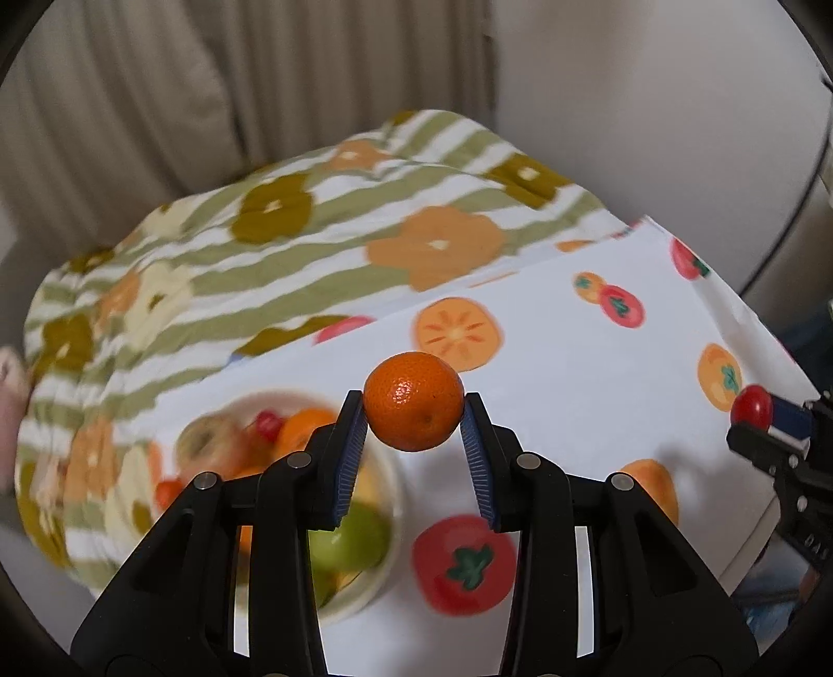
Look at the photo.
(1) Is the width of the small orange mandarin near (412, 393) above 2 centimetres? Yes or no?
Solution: yes
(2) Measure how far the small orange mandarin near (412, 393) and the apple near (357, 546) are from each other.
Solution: 13.2 centimetres
